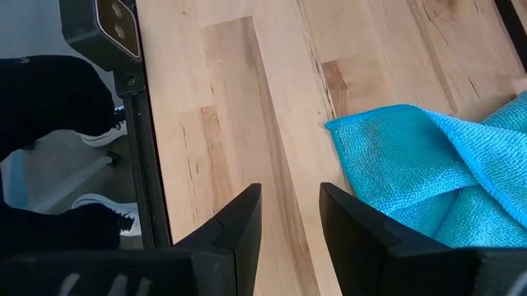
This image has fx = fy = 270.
Please find the distance between the cloth near column 434, row 165 and the gripper's fingertips. Give it in inches. Roughly is fine. approx. 5 inches
